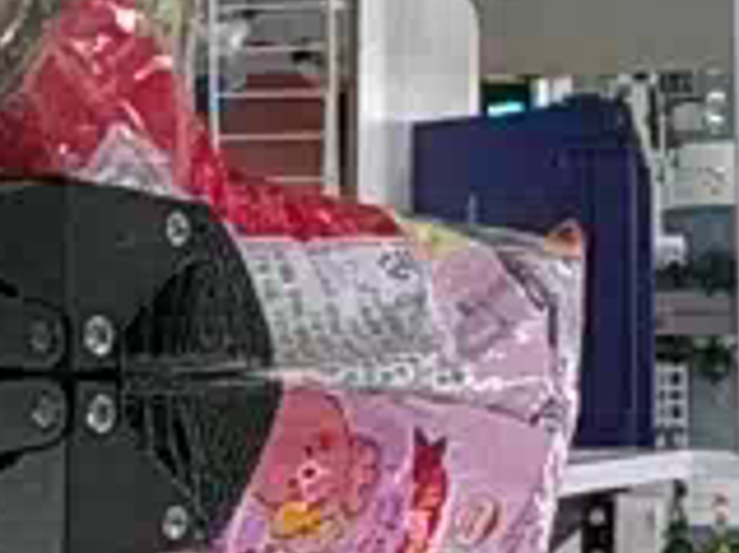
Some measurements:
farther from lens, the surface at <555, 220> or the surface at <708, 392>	the surface at <708, 392>
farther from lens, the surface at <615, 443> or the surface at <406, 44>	the surface at <406, 44>
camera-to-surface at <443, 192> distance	1.50 m
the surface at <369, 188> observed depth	1.38 m
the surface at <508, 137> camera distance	1.47 m
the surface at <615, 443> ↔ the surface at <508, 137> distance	0.47 m
